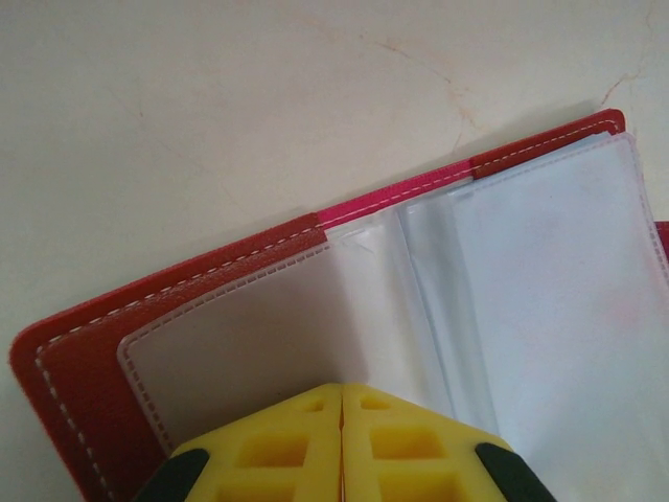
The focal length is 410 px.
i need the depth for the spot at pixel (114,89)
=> 70 mm
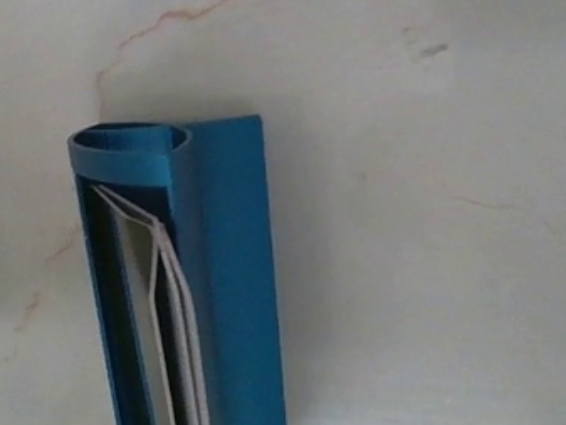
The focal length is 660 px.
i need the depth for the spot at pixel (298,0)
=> 147 mm
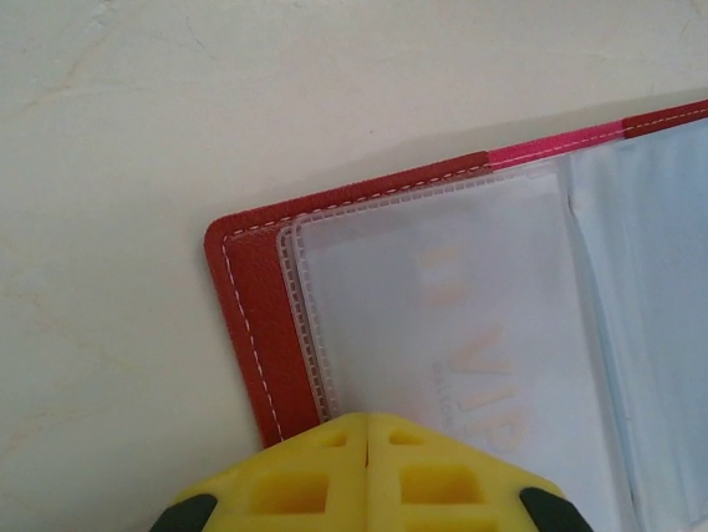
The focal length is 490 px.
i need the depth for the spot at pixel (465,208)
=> 107 mm
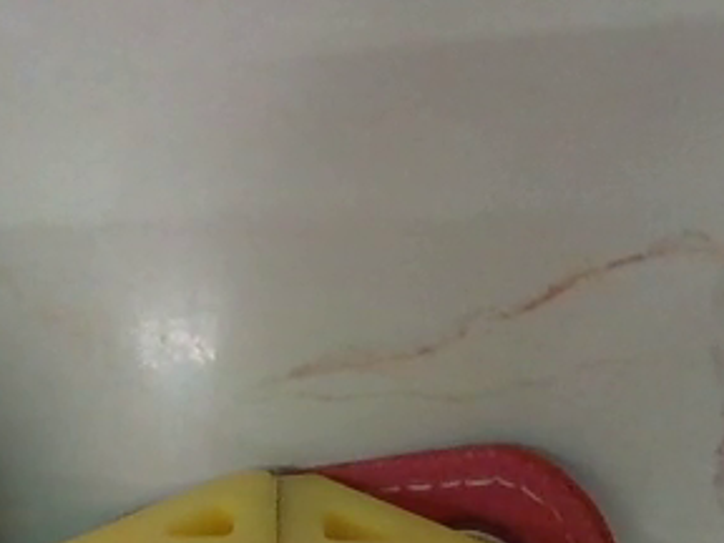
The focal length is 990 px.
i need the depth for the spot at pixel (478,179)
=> 79 mm
